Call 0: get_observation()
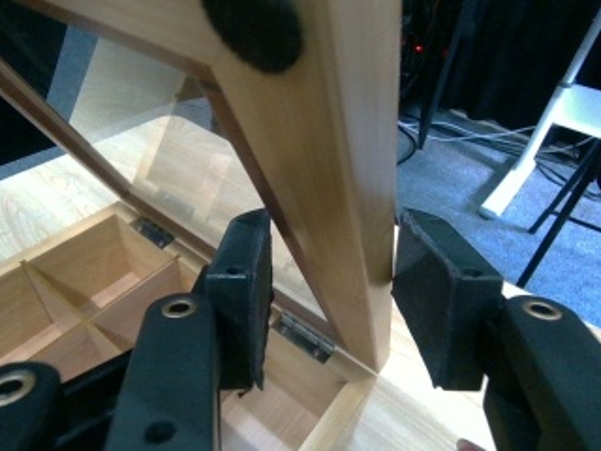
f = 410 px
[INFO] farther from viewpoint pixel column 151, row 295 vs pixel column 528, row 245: pixel column 528, row 245
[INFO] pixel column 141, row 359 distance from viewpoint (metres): 0.057
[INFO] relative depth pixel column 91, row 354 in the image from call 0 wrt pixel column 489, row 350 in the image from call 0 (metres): 0.170
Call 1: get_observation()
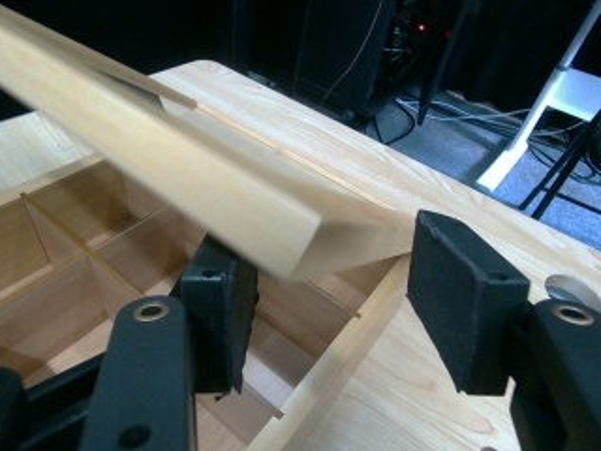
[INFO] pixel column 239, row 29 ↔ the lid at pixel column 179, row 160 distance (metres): 1.436
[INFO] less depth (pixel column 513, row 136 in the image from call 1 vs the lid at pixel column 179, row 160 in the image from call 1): lid at pixel column 179, row 160 in the image from call 1
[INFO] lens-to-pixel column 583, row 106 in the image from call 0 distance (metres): 1.375
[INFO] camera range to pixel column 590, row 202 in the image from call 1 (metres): 1.544
